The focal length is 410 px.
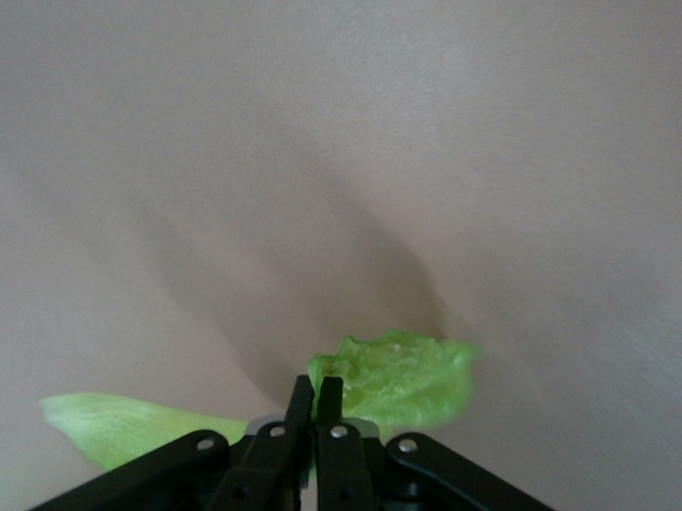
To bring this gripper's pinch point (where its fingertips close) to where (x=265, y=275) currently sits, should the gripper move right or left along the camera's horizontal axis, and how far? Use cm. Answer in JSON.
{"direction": "left", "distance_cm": 3.4}

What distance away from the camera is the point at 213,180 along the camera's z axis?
0.23m

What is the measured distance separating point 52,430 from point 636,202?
402 millimetres

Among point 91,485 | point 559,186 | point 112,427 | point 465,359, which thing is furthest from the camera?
point 112,427

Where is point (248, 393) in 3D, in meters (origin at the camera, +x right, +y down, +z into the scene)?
(-0.058, 0.081, 0.251)

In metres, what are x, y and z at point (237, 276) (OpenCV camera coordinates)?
(-0.062, 0.009, 0.237)

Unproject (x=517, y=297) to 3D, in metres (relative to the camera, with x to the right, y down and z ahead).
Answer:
(0.082, 0.018, 0.195)

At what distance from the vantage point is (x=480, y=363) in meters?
0.20

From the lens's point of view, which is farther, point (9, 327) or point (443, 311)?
point (9, 327)

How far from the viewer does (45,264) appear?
280 mm

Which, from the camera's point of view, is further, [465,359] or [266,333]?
[266,333]

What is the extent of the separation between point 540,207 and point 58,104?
28.3 cm

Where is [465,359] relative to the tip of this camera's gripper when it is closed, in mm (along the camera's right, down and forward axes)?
(69, -14, 38)

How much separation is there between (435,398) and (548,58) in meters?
0.16

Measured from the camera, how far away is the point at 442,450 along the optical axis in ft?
0.36

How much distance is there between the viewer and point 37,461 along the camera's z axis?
12.69 inches

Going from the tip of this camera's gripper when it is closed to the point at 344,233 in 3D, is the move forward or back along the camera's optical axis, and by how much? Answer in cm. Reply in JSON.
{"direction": "forward", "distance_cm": 4.9}

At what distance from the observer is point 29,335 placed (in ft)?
0.98

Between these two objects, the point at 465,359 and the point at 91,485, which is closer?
the point at 91,485

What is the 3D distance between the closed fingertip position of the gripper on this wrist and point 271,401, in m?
0.09

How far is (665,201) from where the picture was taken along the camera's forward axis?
0.562 feet

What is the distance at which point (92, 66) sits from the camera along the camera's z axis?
24.0cm

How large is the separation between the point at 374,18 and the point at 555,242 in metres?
0.13

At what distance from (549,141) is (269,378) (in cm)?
19.3

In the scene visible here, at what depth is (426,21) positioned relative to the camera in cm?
18.4

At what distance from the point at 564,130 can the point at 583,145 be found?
10 mm

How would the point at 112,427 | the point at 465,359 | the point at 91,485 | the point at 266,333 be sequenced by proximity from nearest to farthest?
1. the point at 91,485
2. the point at 465,359
3. the point at 266,333
4. the point at 112,427
